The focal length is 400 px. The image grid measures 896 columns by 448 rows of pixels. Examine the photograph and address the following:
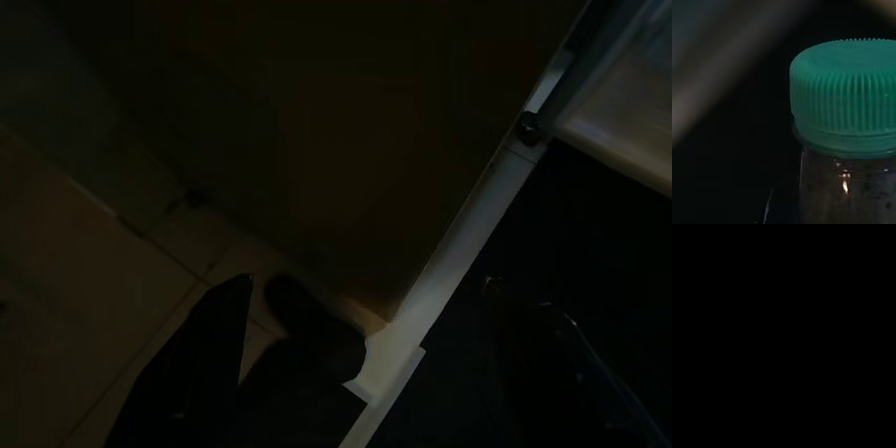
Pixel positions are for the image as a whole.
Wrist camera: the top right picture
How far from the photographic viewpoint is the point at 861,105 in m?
0.068

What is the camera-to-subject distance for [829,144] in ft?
0.241

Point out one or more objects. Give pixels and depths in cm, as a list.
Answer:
- bottle [861, 196]: 7.5 cm

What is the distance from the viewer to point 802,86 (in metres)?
0.073

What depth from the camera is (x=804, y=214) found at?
0.083 m

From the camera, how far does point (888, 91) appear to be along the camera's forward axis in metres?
0.068

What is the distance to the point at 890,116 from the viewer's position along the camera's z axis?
69 mm

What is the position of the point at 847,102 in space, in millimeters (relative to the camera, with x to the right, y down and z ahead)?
(11, -2, 69)

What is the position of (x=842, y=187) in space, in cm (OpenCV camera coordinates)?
(1.1, 1.4, 7.6)

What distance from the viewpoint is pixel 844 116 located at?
2.76 inches

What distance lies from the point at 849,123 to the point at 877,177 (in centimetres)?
1.2

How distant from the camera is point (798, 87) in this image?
75 mm
